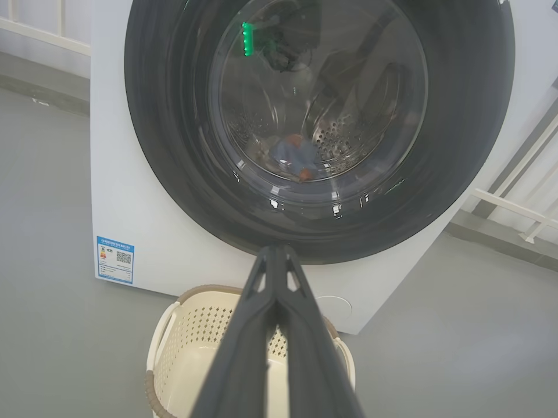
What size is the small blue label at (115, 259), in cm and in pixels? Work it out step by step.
True span: about 6.9 cm
Edge pixels: (97, 258), (133, 261)
Apparent span = sqrt((133 - 97)^2 + (261 - 258)^2) = 36 px
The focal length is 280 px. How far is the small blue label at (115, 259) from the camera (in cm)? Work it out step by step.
Depth = focal length * true span / apparent span = 280 * 6.9 / 36 = 53.7 cm
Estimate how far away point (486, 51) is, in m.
0.31
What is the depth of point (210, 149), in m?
0.40
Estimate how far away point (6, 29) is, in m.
0.99
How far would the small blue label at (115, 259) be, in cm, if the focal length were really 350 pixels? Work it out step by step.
Depth = focal length * true span / apparent span = 350 * 6.9 / 36 = 67.1 cm
